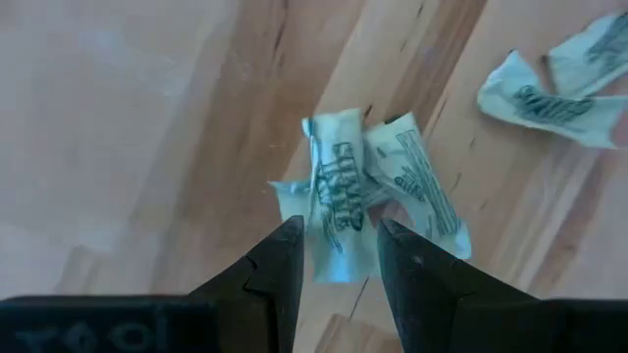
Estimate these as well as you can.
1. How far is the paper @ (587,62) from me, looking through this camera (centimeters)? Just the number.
13.5
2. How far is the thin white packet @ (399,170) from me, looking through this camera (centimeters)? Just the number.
11.6
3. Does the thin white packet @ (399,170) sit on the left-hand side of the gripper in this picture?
No
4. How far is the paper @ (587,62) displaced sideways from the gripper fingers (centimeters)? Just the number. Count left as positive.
-10.6
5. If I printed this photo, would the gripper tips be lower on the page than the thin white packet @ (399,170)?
Yes
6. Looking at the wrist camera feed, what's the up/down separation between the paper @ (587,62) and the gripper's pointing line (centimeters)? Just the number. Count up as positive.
5.7
